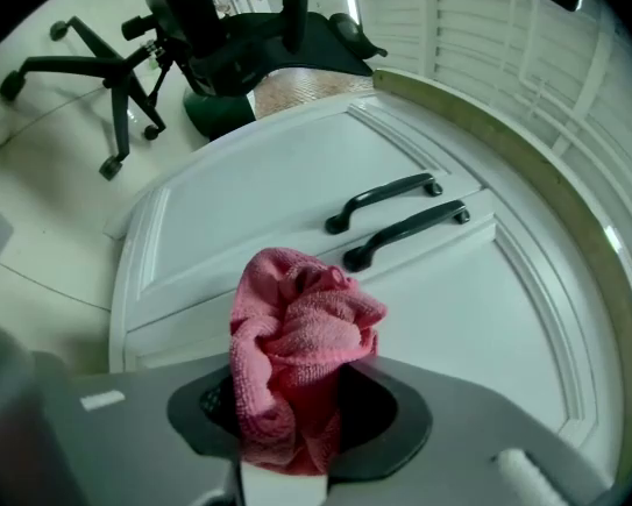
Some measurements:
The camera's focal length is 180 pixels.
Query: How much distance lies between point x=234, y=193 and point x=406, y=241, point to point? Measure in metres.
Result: 0.195 m
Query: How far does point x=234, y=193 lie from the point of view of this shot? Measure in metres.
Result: 0.199 m
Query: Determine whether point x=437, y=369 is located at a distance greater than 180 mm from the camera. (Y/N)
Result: N
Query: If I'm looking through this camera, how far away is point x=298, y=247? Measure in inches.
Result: 5.7 in
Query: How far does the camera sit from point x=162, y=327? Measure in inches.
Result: 4.8 in
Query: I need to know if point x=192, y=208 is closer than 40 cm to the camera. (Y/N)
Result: Y
